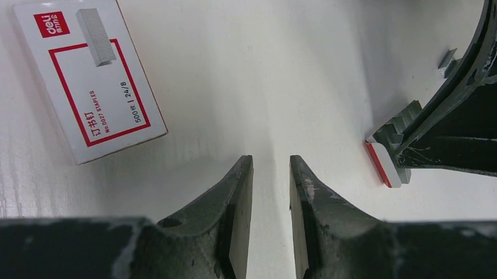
How far does the closed white-and-red staple box extend at its longest? Answer in centimetres. Round it. Just the number.

7

